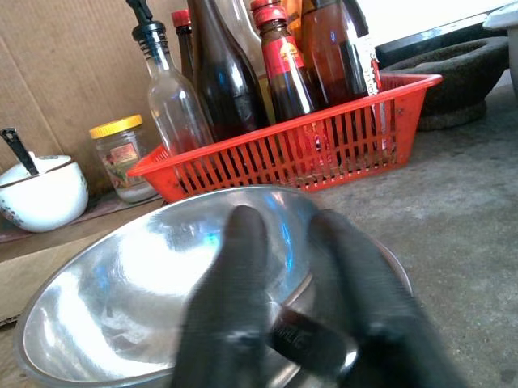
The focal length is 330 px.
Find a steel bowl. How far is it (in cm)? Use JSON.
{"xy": [99, 326], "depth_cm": 16.3}
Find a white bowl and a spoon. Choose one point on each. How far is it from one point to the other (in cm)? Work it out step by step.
White bowl: pixel (40, 202), depth ≈ 45.1 cm
Spoon: pixel (19, 151), depth ≈ 40.3 cm
Gap in the image plane ≈ 6.5 cm
Depth gap = 45.1 − 40.3 = 4.8 cm
Distance = √(gap in the image plane² + depth gap²) = √(6.5² + 4.8²) = 8.1 cm
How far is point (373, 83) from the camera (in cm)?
31.7
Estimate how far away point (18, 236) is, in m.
0.485
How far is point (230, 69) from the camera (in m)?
0.336
